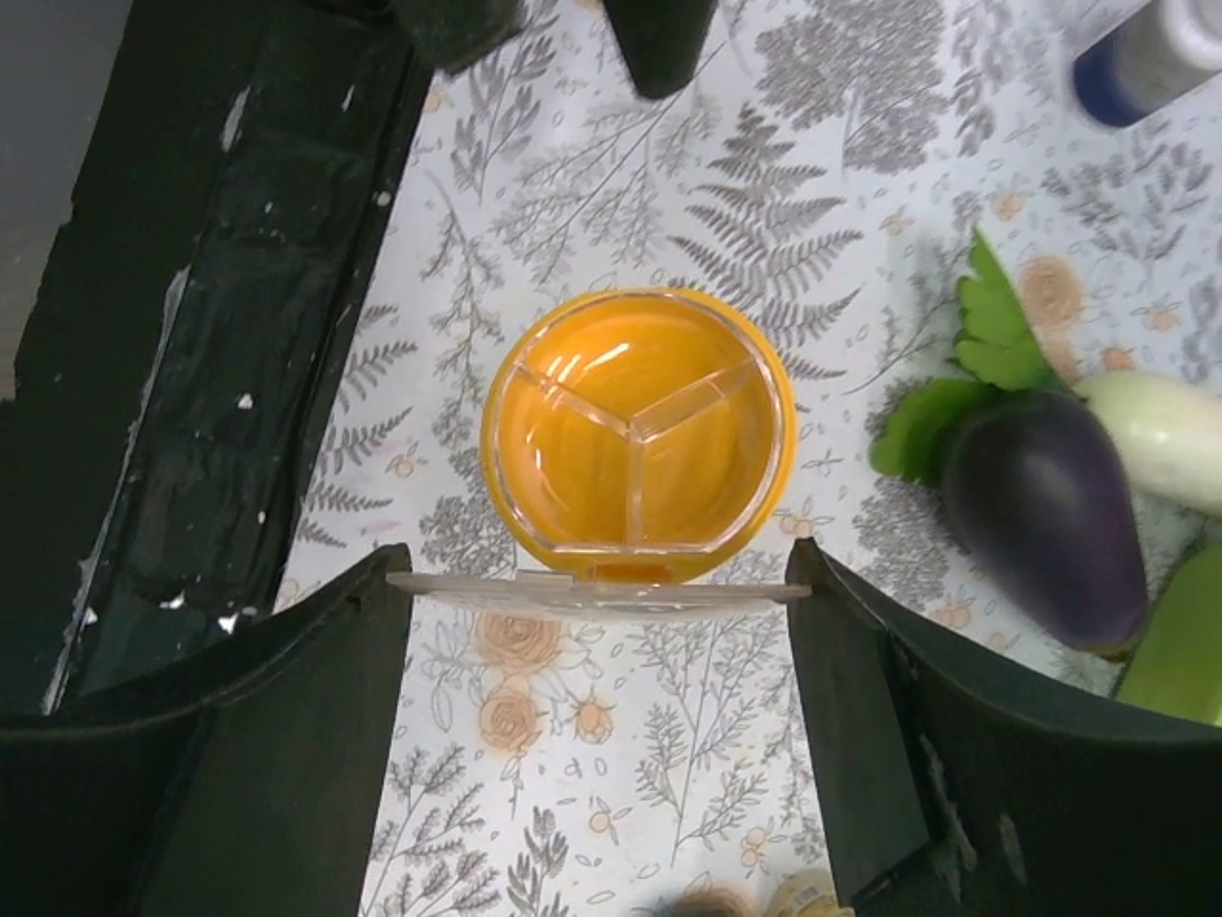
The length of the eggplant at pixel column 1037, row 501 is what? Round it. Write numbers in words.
twelve centimetres

